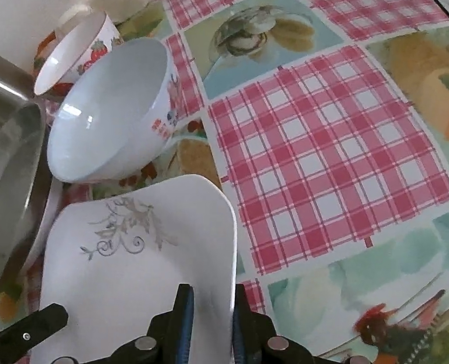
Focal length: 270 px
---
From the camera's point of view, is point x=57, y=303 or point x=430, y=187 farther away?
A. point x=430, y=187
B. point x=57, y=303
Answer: B
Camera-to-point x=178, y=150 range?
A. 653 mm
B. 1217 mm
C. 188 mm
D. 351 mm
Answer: C
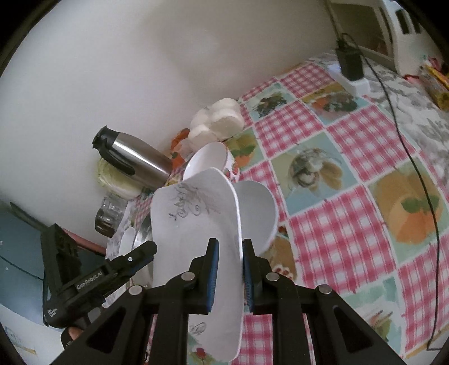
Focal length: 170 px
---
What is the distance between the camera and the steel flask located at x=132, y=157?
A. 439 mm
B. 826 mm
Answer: A
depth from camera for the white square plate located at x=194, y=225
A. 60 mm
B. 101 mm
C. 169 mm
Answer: C
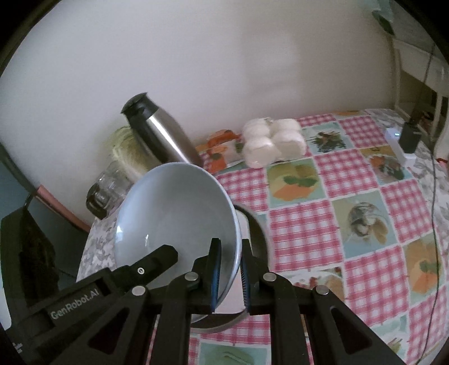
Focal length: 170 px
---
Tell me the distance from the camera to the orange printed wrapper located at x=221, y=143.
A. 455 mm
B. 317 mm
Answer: A
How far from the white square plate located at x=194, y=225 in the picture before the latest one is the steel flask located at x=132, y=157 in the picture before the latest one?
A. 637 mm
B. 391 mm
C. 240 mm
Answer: B
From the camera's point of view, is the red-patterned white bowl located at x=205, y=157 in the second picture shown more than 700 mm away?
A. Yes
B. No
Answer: B
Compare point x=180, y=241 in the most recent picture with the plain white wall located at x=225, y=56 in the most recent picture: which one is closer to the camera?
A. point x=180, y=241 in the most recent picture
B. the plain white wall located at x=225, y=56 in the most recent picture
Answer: A
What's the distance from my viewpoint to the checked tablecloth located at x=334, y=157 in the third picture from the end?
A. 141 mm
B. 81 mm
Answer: A
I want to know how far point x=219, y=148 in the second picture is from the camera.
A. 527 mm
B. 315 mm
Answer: B
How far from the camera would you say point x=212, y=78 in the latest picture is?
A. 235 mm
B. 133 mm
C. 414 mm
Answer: C
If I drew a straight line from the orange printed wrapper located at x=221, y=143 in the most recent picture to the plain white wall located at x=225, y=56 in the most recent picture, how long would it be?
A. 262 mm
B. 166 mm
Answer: A
